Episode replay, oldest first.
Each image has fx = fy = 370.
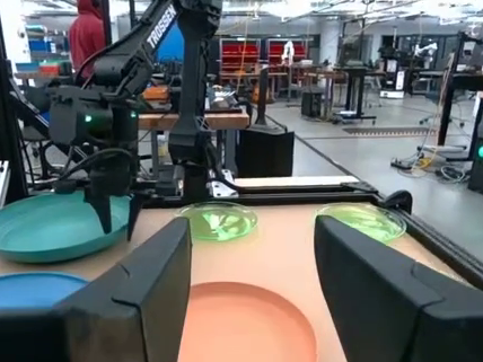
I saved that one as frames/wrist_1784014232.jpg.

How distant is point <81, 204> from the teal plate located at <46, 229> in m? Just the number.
0.09
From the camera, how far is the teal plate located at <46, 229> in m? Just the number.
0.62
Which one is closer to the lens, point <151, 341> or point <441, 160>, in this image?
point <151, 341>
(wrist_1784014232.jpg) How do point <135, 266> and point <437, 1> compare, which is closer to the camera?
point <135, 266>
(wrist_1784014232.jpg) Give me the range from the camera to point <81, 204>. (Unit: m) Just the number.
0.69
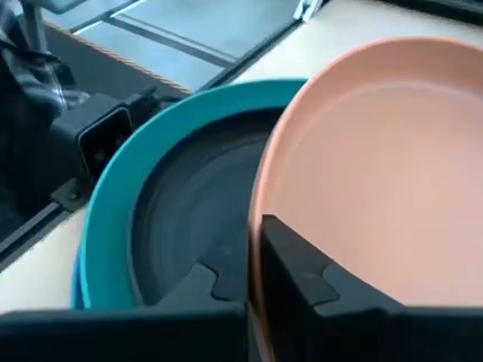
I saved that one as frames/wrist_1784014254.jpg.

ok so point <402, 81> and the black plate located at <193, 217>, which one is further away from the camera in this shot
black plate located at <193, 217>
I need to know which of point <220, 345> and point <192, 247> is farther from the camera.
point <192, 247>
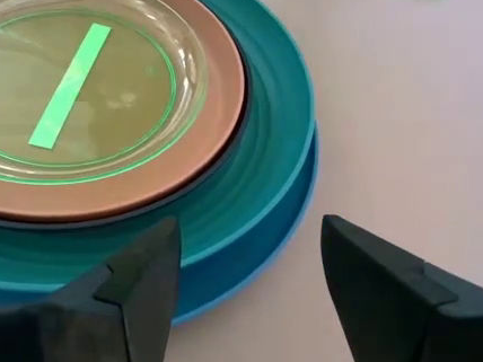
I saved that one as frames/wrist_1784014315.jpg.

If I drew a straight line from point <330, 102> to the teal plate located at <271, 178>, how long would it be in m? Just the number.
0.13
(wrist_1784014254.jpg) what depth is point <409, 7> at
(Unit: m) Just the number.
0.51
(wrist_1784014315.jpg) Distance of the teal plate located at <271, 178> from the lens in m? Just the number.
0.19
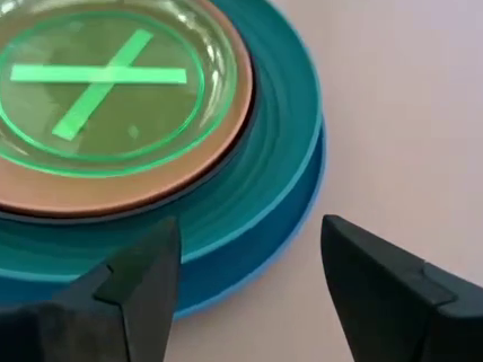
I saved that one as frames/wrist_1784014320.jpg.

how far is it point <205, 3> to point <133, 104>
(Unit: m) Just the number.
0.09
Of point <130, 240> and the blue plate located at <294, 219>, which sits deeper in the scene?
blue plate located at <294, 219>
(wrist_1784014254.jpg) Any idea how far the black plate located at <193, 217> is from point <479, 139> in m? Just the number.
0.14
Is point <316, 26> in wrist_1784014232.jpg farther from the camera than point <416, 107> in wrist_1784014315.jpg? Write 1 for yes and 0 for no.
1
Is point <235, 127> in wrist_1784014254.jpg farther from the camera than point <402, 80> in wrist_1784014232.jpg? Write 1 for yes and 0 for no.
0
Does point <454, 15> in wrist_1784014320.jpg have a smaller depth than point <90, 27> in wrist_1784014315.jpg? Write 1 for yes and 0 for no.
0
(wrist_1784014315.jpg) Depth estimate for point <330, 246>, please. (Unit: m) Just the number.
0.10
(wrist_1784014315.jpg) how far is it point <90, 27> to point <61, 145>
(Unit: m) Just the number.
0.09
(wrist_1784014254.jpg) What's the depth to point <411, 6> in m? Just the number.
0.51
